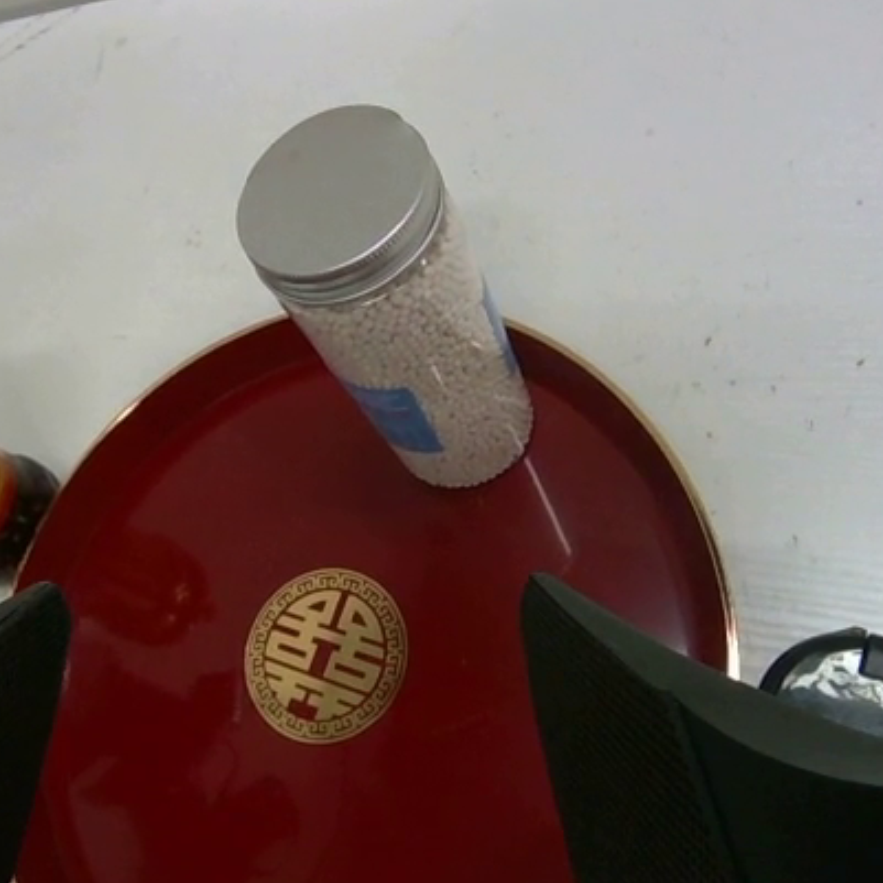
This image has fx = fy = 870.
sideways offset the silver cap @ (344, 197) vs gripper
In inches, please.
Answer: 0.5 inches right
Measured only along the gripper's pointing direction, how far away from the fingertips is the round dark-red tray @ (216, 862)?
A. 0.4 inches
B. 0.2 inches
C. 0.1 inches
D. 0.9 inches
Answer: D. 0.9 inches
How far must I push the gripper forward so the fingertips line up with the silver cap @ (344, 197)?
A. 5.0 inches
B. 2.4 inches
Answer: A. 5.0 inches
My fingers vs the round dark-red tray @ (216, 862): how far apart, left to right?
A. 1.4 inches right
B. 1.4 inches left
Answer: B. 1.4 inches left
